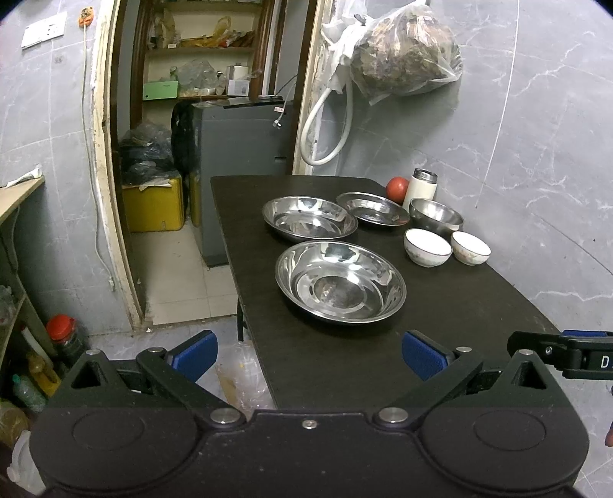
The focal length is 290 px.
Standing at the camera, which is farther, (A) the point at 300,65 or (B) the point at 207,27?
(B) the point at 207,27

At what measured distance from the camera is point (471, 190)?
0.545m

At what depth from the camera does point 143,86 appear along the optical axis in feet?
4.645

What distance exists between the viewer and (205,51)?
5.046 ft

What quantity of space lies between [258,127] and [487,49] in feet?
3.380

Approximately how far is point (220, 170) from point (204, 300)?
2.126 feet

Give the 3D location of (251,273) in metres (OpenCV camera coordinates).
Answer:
(-0.078, 0.014, 0.387)

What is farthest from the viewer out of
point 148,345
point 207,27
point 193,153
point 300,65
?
point 207,27

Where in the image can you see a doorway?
(191, 191)

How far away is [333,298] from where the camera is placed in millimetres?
361

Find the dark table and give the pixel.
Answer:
[345, 367]

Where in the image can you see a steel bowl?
(436, 217)

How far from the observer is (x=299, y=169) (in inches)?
42.15

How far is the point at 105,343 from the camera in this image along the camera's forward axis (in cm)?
102.8

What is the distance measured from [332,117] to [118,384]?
104.9 cm

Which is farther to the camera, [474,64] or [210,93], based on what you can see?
[210,93]

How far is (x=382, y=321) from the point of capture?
1.125ft

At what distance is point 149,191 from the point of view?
1571 millimetres

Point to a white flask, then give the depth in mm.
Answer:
(420,188), 619 mm

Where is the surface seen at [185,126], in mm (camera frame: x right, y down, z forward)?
(-738, -821, 1463)

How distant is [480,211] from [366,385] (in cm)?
47.6
